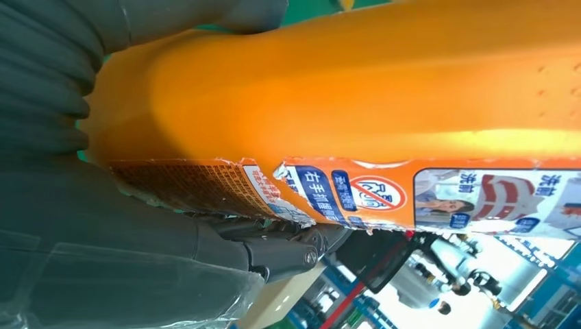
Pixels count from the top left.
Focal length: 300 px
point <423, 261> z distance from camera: 2.80 metres
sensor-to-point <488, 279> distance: 2.62 metres
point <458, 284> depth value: 2.69 metres
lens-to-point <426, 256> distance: 2.76 metres
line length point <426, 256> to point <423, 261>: 0.08 metres
